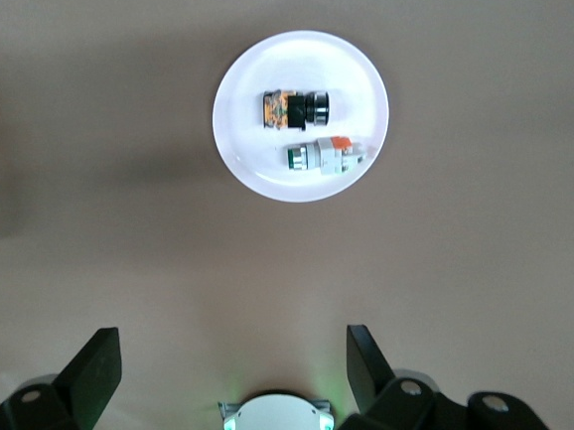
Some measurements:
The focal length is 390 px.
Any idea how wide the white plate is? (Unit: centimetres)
18.6cm wide.
